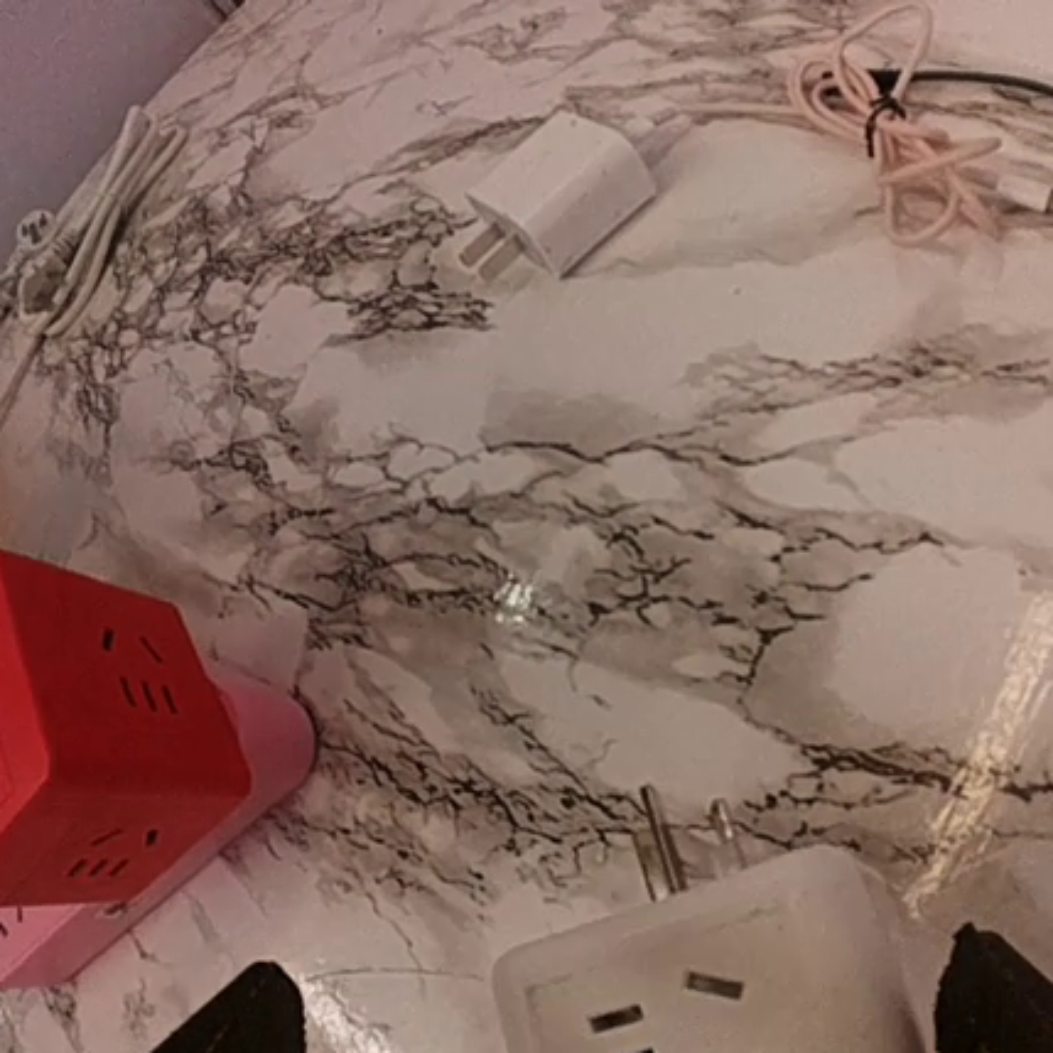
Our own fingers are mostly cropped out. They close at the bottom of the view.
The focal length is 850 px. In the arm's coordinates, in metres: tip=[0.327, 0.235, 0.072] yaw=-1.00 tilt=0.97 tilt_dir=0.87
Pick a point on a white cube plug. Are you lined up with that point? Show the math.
White cube plug: pixel (722, 1034)
Going straight down, the gripper lands at: (622, 1011)
Offset right in the image ≈ 0.012 m
Offset up in the image ≈ -0.003 m
Image right, in the arm's axes = (cos(yaw), sin(yaw)) = (cos(-1.00), sin(-1.00)) = (0.540, -0.841)
Image up, in the arm's axes = (-sin(yaw), cos(yaw)) = (0.841, 0.540)
Move = offset right * image right + offset up * image up = 0.012 * (0.540, -0.841) + (-0.003) * (0.841, 0.540) = (0.004, -0.012) m
Goal = tip + move = (0.327, 0.235) + (0.004, -0.012) = (0.331, 0.223) m
Length of the move = sqrt(0.004^2 + (-0.012)^2) = 0.013 m
Lined up (within 0.02 m)? 0.013 < 0.02, so yes
